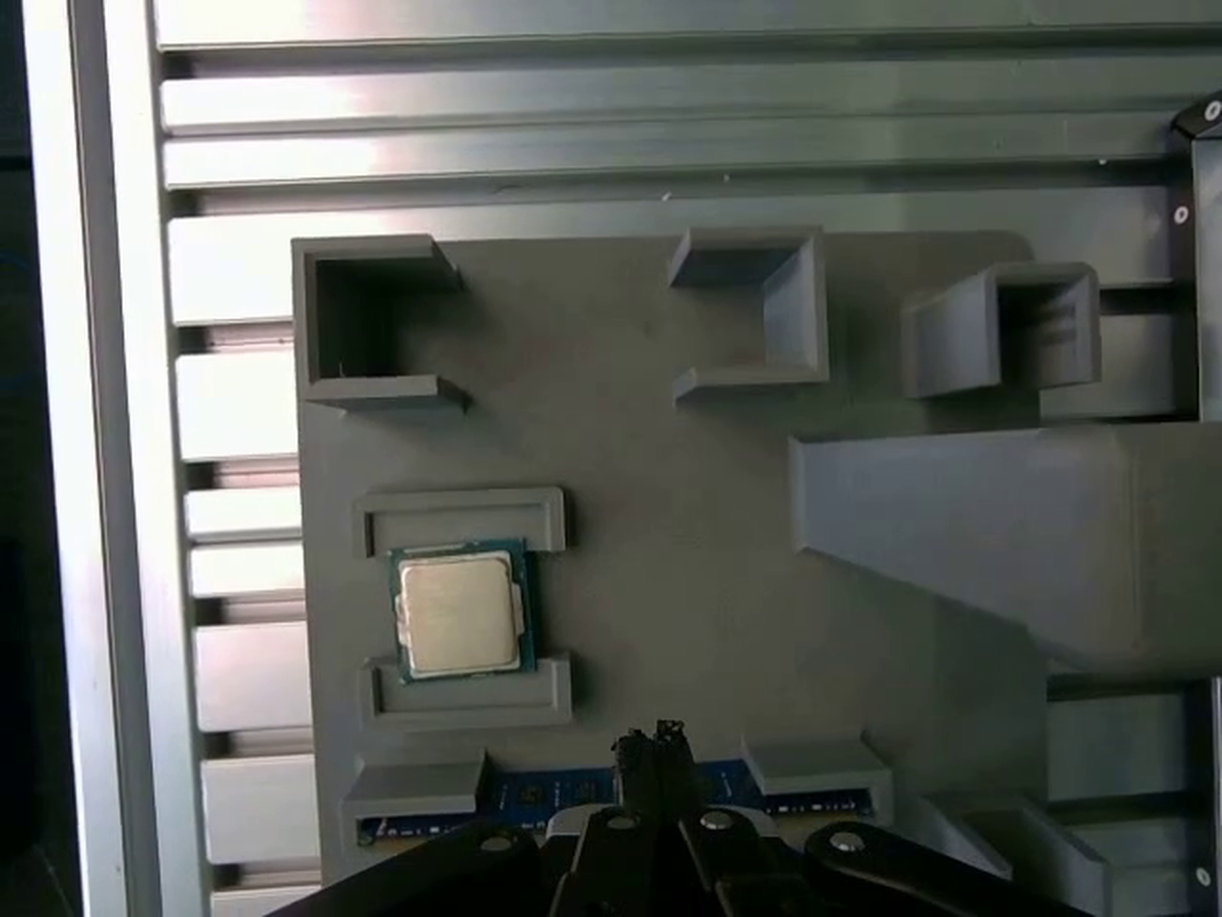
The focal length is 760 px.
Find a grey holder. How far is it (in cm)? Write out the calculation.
Location: (1016, 323)
Edges: (902, 334), (1098, 321)
Apparent size = sqrt((1098 - 902)**2 + (334 - 321)**2) = 196 px
Actual size ~ 5.0 cm
Depth = focal length * actual size / apparent size = 760 * 5.0 / 196 = 19.4 cm
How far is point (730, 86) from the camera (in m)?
0.225
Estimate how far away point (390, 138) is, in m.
0.221
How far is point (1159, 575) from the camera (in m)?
0.081
